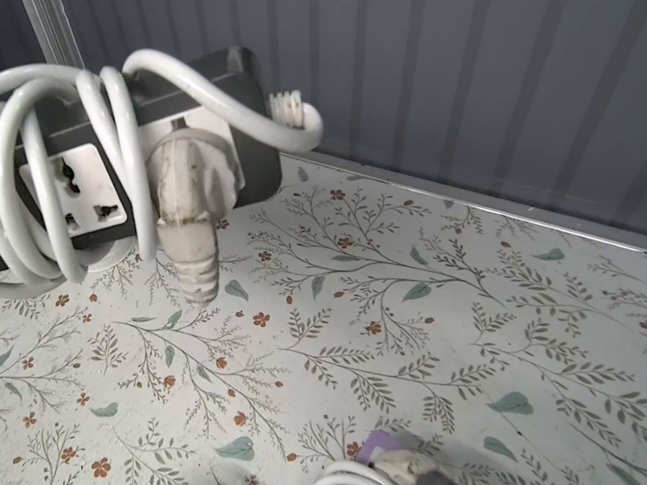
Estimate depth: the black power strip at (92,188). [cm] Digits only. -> 15.5
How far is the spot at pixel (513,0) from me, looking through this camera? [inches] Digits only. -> 19.0
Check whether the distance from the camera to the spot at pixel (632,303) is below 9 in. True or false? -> false
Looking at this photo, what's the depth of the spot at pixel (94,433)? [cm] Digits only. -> 39.3
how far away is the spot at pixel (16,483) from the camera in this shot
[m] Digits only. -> 0.358
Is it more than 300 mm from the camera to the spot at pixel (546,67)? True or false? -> true
